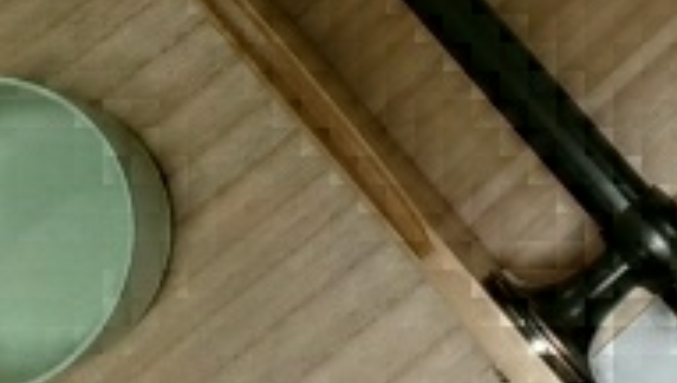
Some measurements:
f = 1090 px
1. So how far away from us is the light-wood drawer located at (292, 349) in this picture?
~0.437 m
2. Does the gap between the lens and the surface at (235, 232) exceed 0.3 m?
yes
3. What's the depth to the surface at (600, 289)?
~0.355 m
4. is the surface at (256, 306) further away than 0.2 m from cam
yes
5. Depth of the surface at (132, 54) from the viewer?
~0.445 m
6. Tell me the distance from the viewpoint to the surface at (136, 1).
~0.444 m
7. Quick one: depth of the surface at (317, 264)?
~0.434 m
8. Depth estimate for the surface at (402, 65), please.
~0.440 m
